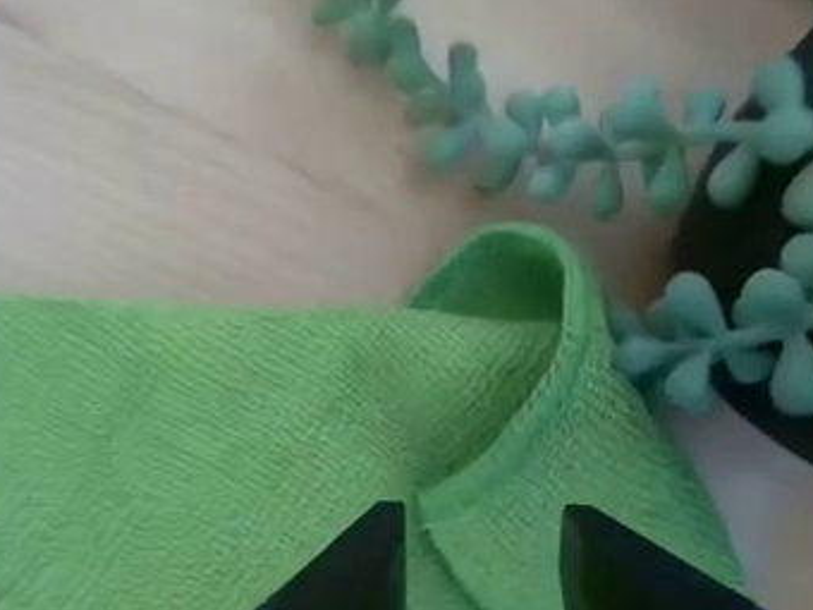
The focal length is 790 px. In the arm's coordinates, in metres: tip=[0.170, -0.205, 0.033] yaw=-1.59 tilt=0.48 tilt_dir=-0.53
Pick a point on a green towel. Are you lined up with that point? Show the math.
Green towel: pixel (3, 489)
Spot straight below the gripper: (439, 523)
Offset right in the image ≈ -0.074 m
Offset up in the image ≈ 0.007 m
Image right, in the arm's axes = (cos(yaw), sin(yaw)) = (cos(-1.59), sin(-1.59)) = (-0.019, -1.000)
Image up, in the arm's axes = (-sin(yaw), cos(yaw)) = (1.000, -0.019)
Move = offset right × image right + offset up × image up = -0.074 × (-0.019, -1.000) + 0.007 × (1.000, -0.019) = (0.008, 0.074) m
Target = tip + move = (0.170, -0.205) + (0.008, 0.074) = (0.178, -0.131) m
Length of the move = √(0.008² + 0.074²) = 0.074 m
Lined up (within 0.02 m)? 0.074 ≥ 0.02, so no
